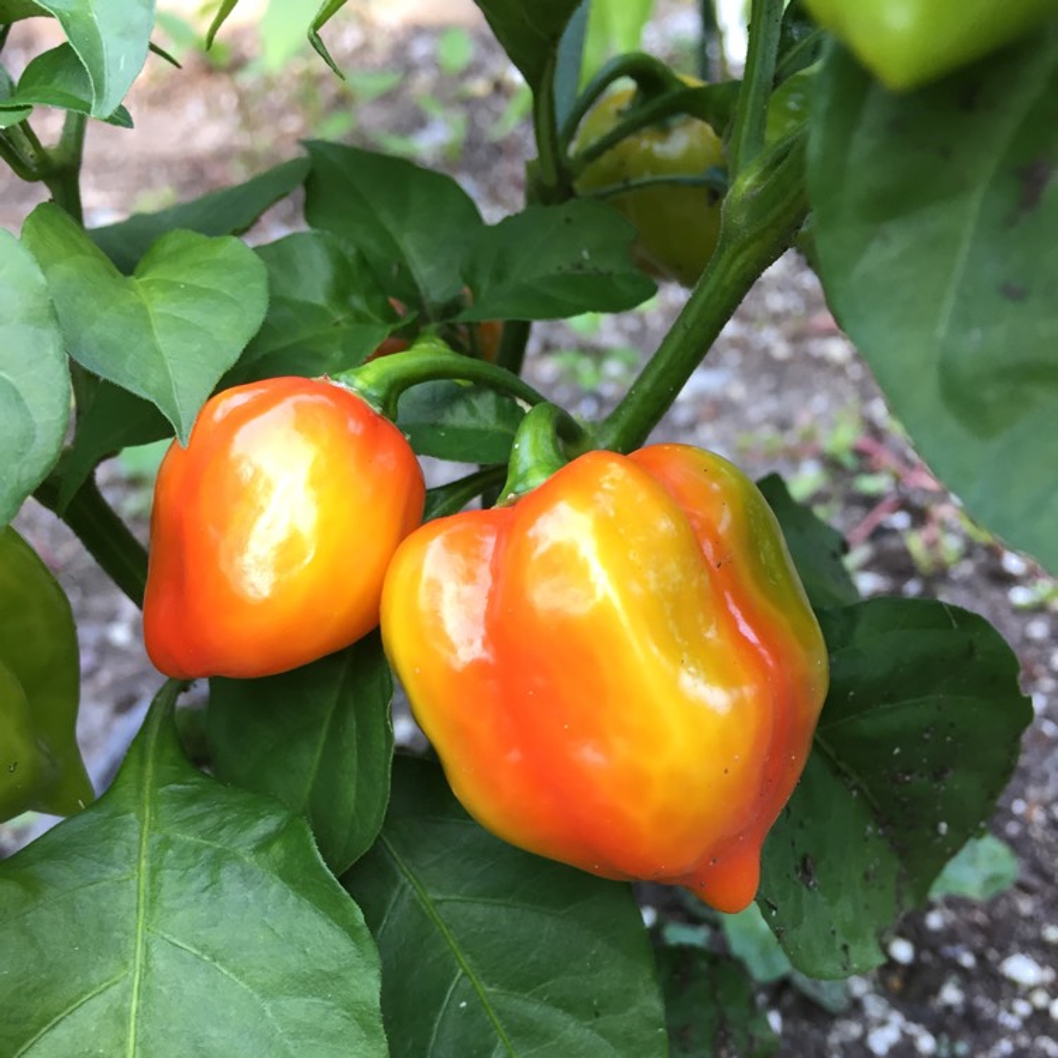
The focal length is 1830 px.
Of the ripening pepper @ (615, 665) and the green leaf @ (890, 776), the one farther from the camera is the green leaf.
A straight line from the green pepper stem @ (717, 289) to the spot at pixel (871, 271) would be 4.7 cm long.
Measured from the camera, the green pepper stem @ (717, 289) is 19.7 cm away.
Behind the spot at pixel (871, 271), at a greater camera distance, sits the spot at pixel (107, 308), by 3.4 cm.
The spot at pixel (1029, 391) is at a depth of 15.0 cm.
